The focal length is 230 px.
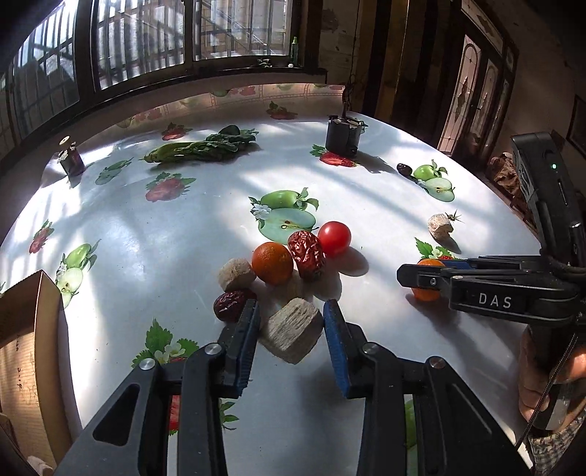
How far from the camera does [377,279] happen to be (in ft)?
0.62

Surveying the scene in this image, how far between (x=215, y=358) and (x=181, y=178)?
290 mm

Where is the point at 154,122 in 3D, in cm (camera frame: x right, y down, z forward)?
(-34.6, -31.3, 42.4)

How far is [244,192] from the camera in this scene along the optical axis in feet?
0.87

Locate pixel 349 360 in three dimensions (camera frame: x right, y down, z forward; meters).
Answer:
(0.021, 0.042, 0.074)

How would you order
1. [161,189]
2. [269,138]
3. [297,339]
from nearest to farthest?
[297,339] → [161,189] → [269,138]

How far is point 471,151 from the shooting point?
2291 millimetres

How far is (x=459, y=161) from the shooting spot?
2.29 metres

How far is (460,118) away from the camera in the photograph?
71.10 inches

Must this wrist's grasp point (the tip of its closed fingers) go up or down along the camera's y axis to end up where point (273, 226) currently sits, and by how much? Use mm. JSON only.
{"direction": "up", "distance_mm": 55}

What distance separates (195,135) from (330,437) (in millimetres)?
528

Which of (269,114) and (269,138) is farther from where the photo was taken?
(269,114)

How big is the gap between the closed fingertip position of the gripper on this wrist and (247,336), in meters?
0.05

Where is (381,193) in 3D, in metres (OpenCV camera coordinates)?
(0.122, -0.073, 0.285)

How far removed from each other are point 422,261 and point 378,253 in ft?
0.16

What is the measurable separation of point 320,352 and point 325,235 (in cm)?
9.5

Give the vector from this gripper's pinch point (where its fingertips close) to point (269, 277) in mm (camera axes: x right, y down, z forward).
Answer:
(-17, -12, 36)

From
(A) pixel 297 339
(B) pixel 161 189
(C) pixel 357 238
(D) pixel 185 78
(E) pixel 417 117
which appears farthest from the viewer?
(E) pixel 417 117

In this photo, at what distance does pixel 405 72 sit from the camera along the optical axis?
85.7cm

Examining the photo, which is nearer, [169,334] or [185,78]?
[169,334]

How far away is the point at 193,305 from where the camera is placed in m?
0.16

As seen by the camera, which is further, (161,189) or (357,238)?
(161,189)

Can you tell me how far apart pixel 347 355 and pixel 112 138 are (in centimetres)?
66.2

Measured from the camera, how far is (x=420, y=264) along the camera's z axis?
17.1 centimetres

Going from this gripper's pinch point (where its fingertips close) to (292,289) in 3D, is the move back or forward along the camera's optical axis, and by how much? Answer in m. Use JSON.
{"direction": "forward", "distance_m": 0.049}

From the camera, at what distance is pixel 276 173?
301 mm

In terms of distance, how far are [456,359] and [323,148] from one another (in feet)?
1.23
